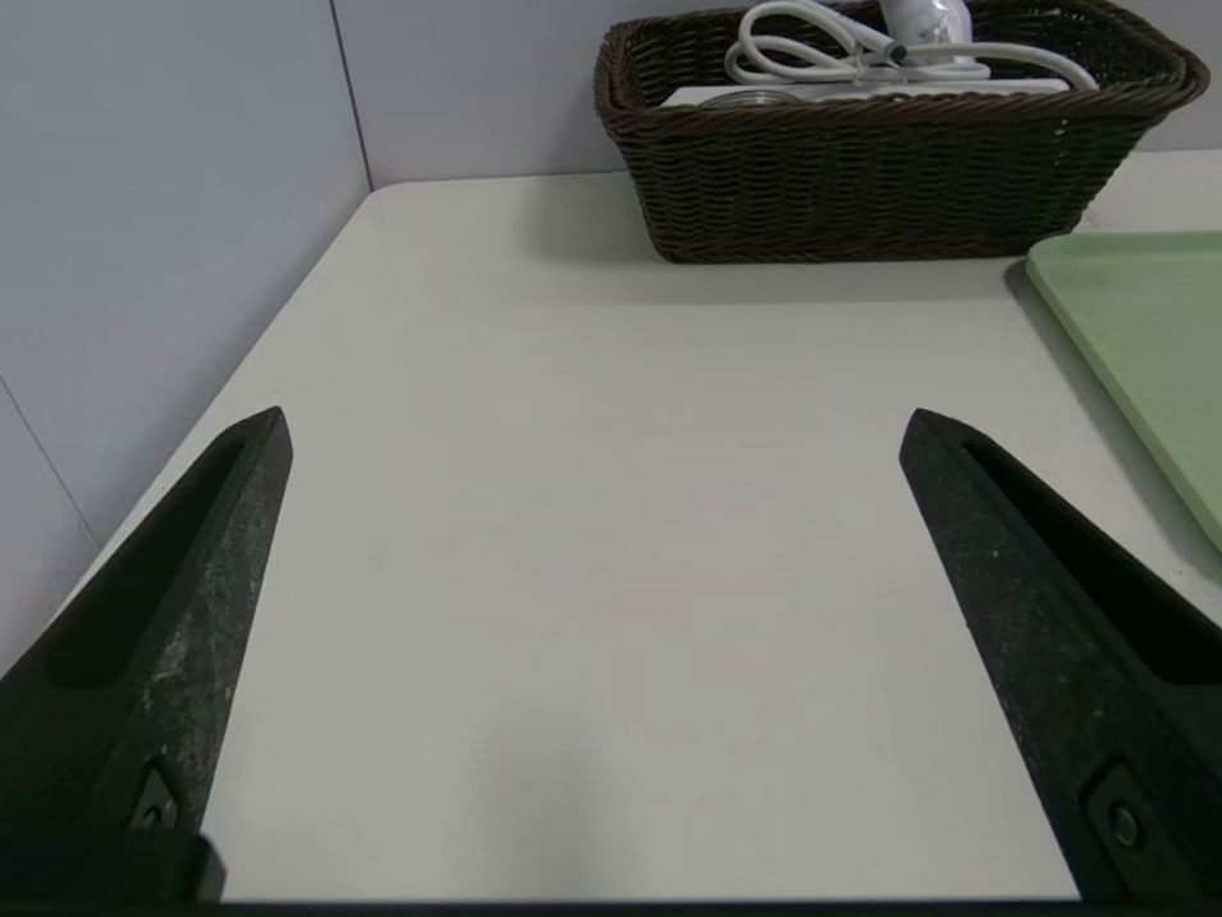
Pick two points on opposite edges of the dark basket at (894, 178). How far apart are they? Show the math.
Actual size: about 25.8 cm
Opposite edges: (614, 141), (1158, 122)
Size in pixels = sqrt((1158 - 614)^2 + (141 - 122)^2) = 544 px
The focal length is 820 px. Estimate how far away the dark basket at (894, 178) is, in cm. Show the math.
Depth = focal length * actual size / size in pixels = 820 * 25.8 / 544 = 38.9 cm
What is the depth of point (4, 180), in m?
0.306
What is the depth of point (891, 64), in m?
0.459
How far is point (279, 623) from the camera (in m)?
0.309
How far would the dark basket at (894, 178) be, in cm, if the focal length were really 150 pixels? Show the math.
Depth = focal length * actual size / size in pixels = 150 * 25.8 / 544 = 7.1 cm
